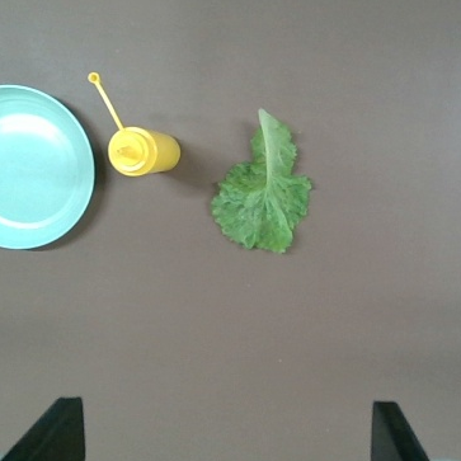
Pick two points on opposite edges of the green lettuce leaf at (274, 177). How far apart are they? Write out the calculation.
True size ≈ 14.0 cm
Edges: (239, 242), (293, 143)
Size in pixels = √((293 - 239)² + (242 - 143)²) = 113 px
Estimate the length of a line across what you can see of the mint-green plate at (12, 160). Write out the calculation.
True size ≈ 19.8 cm
Edges: (13, 85), (13, 248)
Size in pixels = 248 - 85 = 163 px
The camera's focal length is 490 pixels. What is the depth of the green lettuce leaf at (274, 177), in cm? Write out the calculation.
Depth = focal length × true size / size in pixels = 490 × 14.0 / 113 = 60.7 cm
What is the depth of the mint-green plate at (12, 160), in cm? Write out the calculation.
Depth = focal length × true size / size in pixels = 490 × 19.8 / 163 = 59.5 cm
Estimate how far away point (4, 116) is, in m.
0.601
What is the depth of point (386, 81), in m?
0.601
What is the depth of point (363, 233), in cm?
62.7
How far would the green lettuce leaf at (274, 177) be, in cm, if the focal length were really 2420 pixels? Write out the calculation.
Depth = focal length × true size / size in pixels = 2420 × 14.0 / 113 = 299.8 cm
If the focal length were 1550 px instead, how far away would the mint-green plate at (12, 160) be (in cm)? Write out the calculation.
Depth = focal length × true size / size in pixels = 1550 × 19.8 / 163 = 188.3 cm
